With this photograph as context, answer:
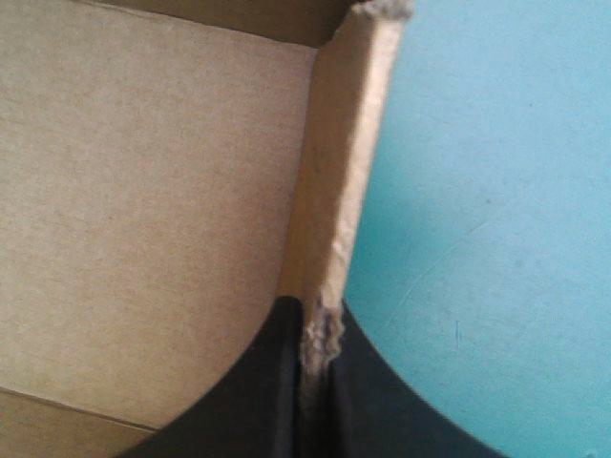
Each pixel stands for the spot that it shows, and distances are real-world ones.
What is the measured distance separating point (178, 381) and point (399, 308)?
9.9 centimetres

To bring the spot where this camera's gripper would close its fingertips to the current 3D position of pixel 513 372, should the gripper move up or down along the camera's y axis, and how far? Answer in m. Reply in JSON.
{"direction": "down", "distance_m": 0.037}

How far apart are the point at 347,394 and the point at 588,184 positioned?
0.15 meters

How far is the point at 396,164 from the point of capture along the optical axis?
189mm

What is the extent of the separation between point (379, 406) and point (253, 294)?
12.4 centimetres

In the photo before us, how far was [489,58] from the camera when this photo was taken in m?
0.18

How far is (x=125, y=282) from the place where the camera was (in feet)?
0.65

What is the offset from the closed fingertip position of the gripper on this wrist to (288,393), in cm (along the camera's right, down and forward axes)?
(-0.4, -0.2, -4.5)

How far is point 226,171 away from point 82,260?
7.2 cm

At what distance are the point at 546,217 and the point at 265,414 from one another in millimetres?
155

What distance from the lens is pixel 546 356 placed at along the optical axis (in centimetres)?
19.4

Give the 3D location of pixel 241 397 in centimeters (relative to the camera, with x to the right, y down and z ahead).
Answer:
(-1.0, 3.0, 7.5)

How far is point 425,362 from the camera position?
0.20 meters

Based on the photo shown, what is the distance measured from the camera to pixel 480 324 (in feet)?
0.64

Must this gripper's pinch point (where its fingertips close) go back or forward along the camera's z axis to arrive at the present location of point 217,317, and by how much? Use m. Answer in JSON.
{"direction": "forward", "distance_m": 0.073}

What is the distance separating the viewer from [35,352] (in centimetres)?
20.6

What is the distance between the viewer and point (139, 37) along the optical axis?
18.1 centimetres

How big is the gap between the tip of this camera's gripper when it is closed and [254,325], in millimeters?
78

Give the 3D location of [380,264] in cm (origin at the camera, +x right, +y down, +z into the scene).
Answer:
(3.2, 2.4, 19.6)

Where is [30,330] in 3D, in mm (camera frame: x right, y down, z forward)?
(-118, 53, 205)

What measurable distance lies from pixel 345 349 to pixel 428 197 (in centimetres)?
11.2

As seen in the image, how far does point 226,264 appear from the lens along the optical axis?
0.19 meters
